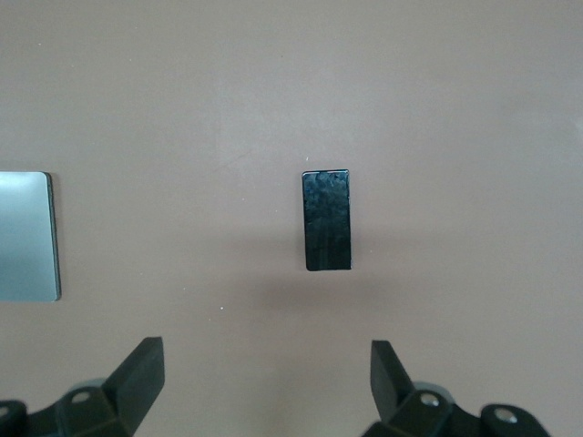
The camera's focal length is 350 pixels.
- In this photo, does pixel (427, 231) lie less than 30 centimetres from the point the shot was taken from?
= no
- Next, the distance between pixel (484, 281) and pixel (312, 318). Give it in centimeters.
= 28.2
- What distance separates pixel (484, 281) from the camera, in centimeters?
= 56.4
- What distance is pixel (20, 343) from the camera at, in centimeters?
= 59.2
- Compute the depth of pixel (55, 44) in camera coordinates. Give it in centimeters.
= 53.5
- Quick one: depth of pixel (378, 142), in centimeters?
= 54.2
- How far is pixel (312, 318) from me, looking through this camera, in centimeters?
= 57.7
